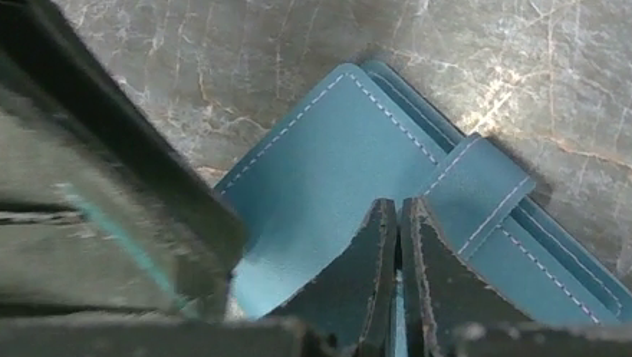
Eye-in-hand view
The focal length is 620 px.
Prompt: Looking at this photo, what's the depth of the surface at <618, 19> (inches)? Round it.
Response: It's 6 inches away.

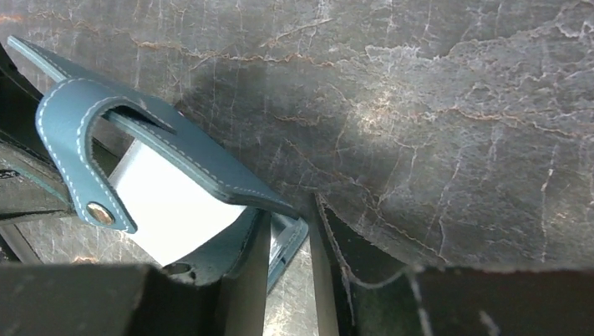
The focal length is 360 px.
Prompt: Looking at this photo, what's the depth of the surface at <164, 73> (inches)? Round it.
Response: It's 8 inches away.

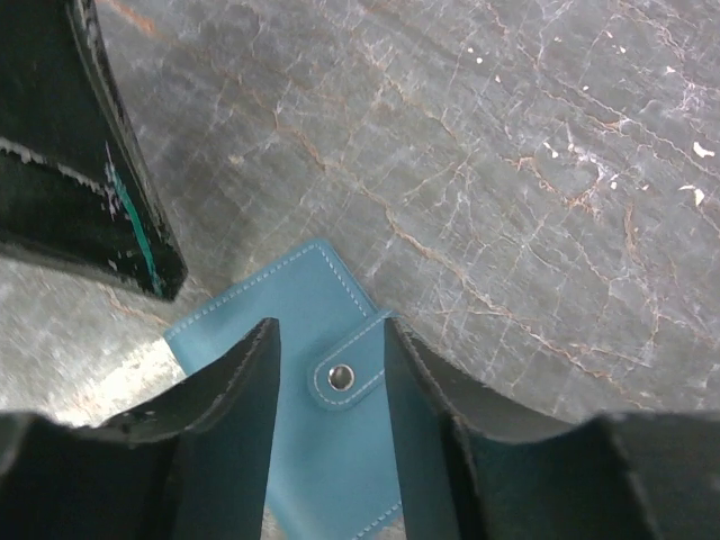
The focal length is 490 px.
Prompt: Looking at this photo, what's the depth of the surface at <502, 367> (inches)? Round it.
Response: It's 8 inches away.

